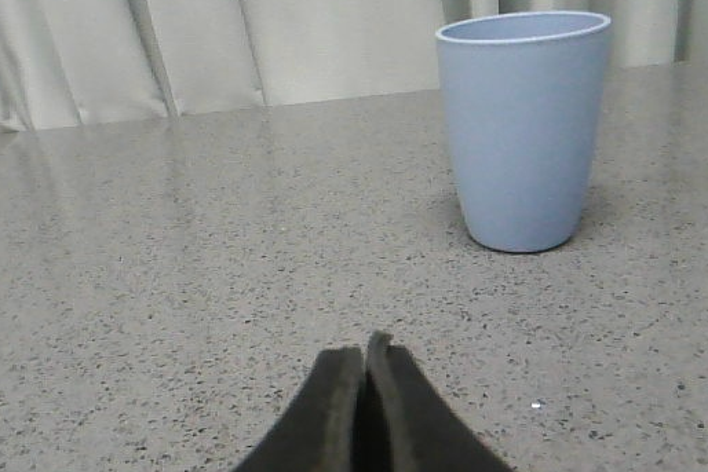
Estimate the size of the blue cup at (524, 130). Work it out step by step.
Physical span ≈ 12.2 cm
Endpoints: (524, 13), (524, 251)
Span in pixels = 251 − 13 = 238 px
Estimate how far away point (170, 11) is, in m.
0.619
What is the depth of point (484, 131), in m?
0.304
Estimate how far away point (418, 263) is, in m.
0.335
